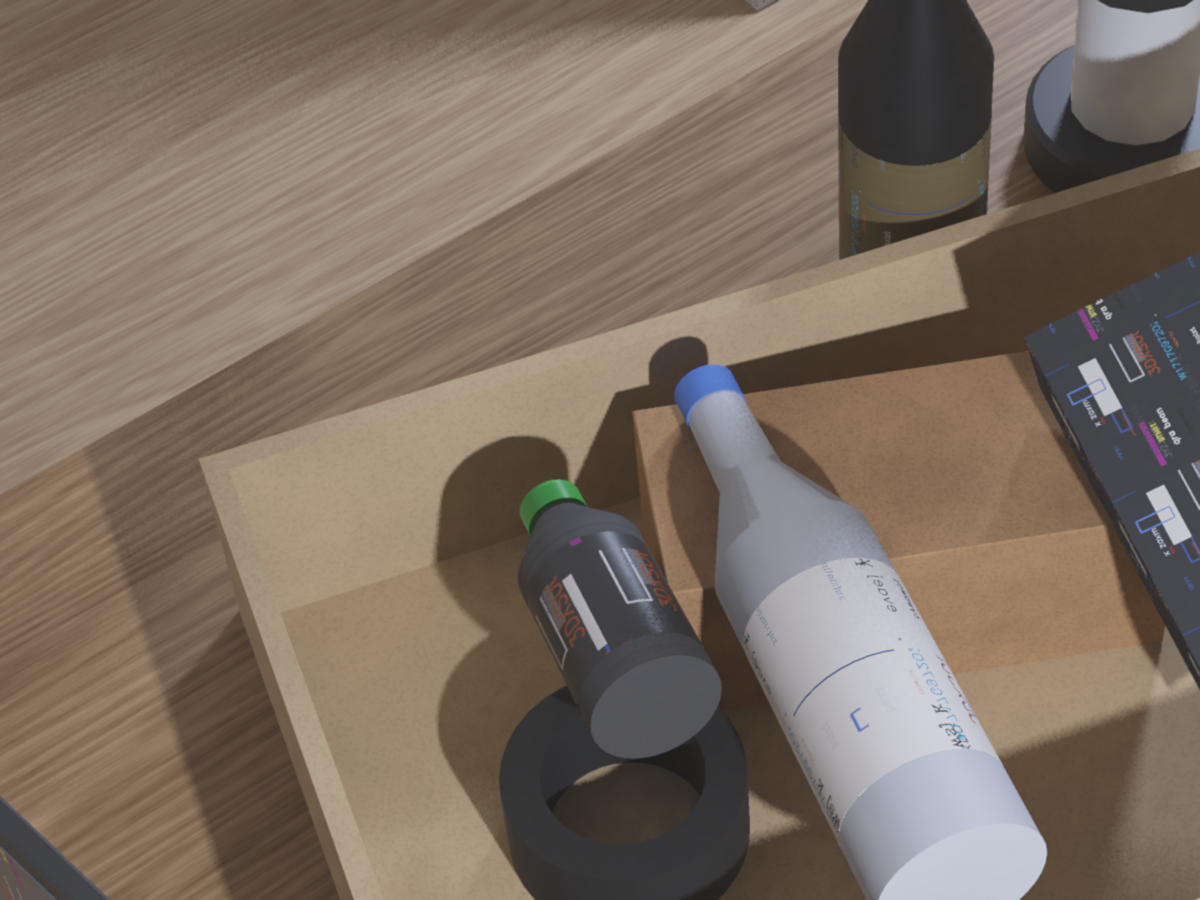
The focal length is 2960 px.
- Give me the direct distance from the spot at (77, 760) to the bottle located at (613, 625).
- About 0.31 metres.
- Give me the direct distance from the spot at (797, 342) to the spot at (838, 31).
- About 0.33 metres.
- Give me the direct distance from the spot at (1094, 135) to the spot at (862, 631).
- About 0.46 metres.
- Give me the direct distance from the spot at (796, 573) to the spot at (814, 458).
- About 0.12 metres.
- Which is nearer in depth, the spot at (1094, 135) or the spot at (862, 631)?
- That would be the spot at (862, 631).
